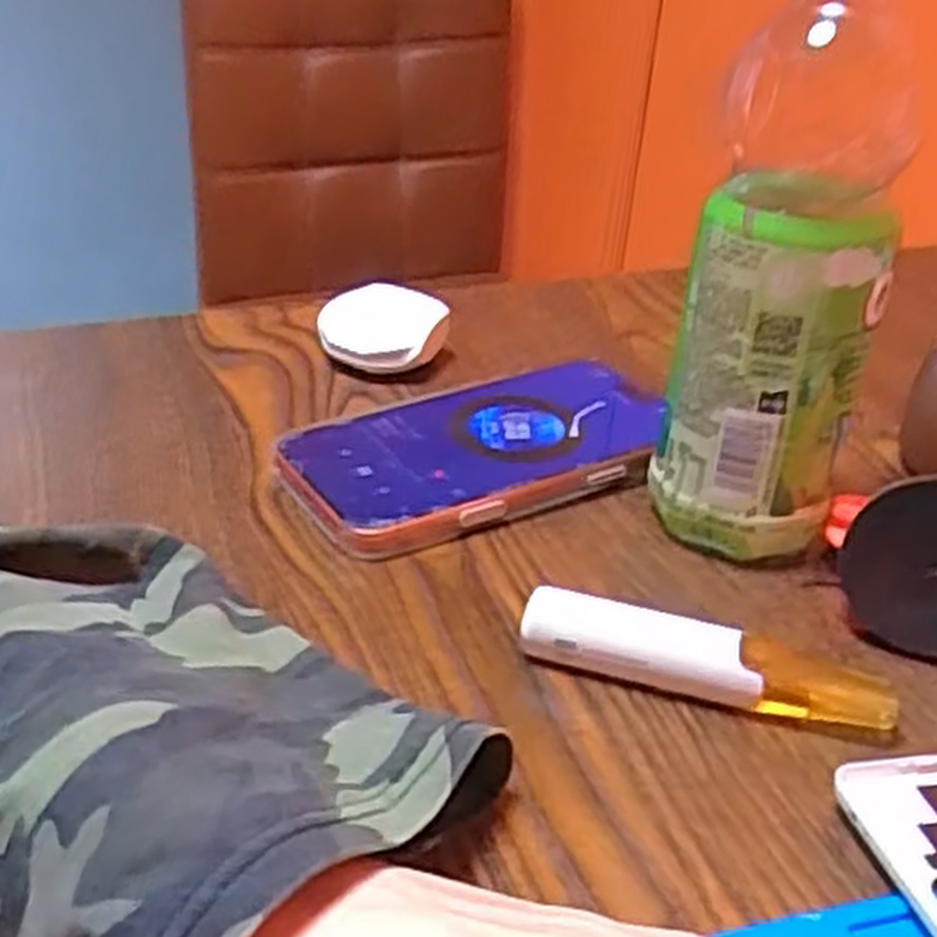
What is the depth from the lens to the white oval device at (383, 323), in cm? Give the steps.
Opposite edges: (315, 325), (449, 325)
Physical size parallel to the image plane ≈ 6.3 cm
Size in pixels = 449 − 315 = 134 px
Focal length ≈ 1100 px
Distance from the camera = focal length × physical size / size in pixels = 1100 × 6.3 / 134 = 51.7 cm
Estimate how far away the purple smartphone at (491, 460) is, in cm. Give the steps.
Opposite edges: (297, 501), (663, 410)
Physical size parallel to the image plane ≈ 15.1 cm
Size in pixels = √((663 − 297)² + (501 − 410)²) = 377 px
Distance from the camera = focal length × physical size / size in pixels = 1100 × 15.1 / 377 = 44.1 cm
